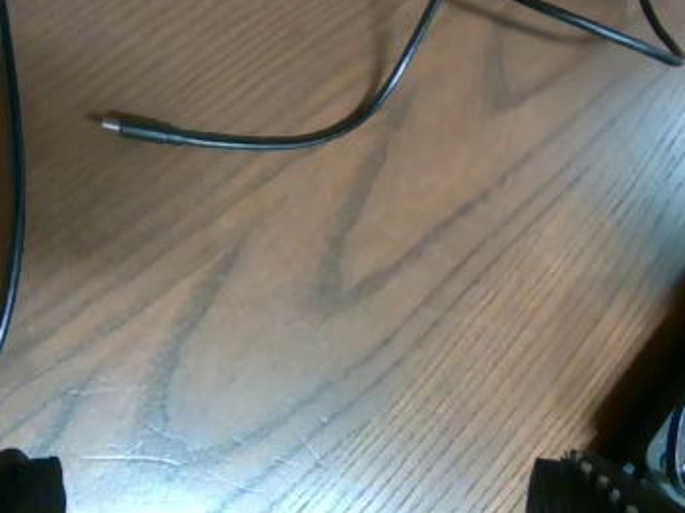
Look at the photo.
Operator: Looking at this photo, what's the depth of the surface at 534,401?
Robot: 32.3 centimeters.
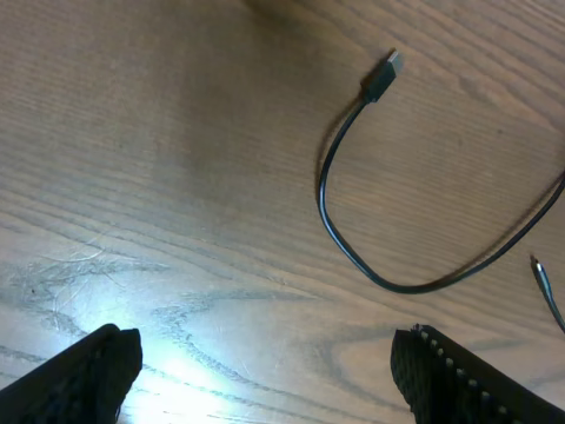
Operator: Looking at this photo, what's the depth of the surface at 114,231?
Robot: 24.4 centimeters.
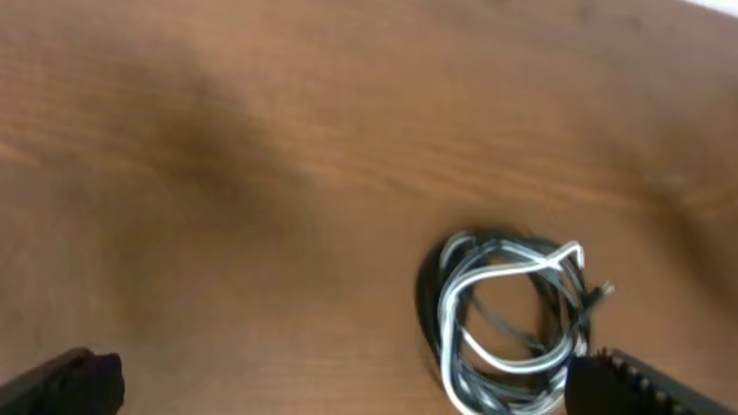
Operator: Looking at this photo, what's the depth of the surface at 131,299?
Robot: 29.3 centimeters.
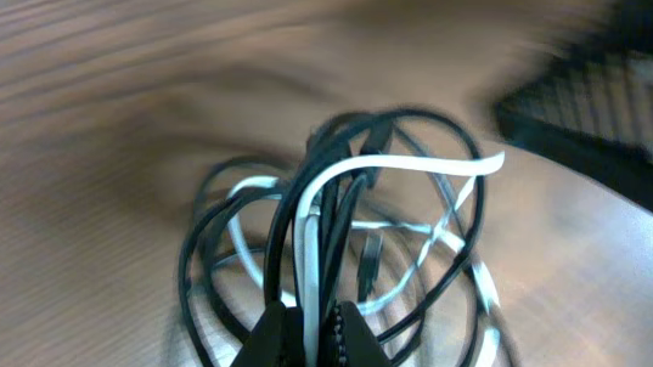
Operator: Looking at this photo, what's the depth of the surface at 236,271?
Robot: 23.3 centimeters.
